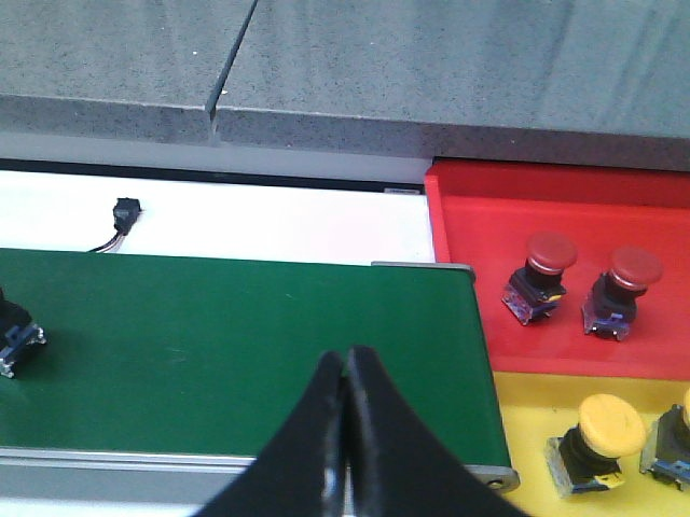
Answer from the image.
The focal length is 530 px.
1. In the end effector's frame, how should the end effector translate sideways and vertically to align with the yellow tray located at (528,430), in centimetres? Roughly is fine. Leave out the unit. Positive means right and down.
[13, 19]
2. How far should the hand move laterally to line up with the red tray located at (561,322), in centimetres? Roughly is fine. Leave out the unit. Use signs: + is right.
18
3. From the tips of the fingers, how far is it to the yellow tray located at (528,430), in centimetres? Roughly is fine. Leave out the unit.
32
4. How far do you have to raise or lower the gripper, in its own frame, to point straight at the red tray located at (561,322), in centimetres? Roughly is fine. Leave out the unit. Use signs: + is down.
15
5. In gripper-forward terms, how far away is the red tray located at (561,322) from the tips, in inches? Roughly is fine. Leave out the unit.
12
